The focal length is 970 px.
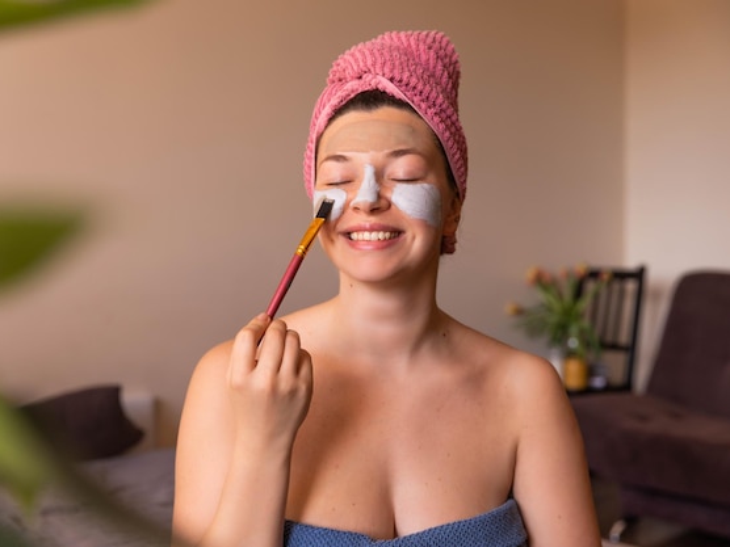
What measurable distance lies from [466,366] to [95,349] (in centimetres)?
205

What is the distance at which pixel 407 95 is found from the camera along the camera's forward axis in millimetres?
1207

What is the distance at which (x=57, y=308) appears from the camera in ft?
9.71

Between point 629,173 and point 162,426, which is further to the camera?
point 629,173

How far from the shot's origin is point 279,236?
3.46 m

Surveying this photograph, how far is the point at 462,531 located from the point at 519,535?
82mm

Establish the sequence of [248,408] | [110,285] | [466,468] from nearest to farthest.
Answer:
[248,408]
[466,468]
[110,285]

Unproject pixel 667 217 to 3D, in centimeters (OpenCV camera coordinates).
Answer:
(146, -27, 468)

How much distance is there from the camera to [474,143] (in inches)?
160

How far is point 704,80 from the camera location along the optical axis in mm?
4534

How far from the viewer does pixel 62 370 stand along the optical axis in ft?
9.89

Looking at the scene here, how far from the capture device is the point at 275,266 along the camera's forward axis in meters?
3.48

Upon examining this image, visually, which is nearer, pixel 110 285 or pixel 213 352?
pixel 213 352

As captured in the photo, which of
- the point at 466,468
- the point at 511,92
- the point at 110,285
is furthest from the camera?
the point at 511,92

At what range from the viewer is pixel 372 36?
148 inches

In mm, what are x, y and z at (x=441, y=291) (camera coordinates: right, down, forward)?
(318, 76, 4025)

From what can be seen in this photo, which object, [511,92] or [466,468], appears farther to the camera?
[511,92]

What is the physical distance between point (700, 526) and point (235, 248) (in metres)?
1.84

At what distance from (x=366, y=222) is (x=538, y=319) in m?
3.28

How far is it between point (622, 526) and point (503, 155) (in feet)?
5.30

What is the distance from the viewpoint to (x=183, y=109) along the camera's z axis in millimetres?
3199

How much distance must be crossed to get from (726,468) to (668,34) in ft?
7.81

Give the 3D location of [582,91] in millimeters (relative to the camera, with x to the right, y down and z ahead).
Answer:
(1028, -864, 4598)
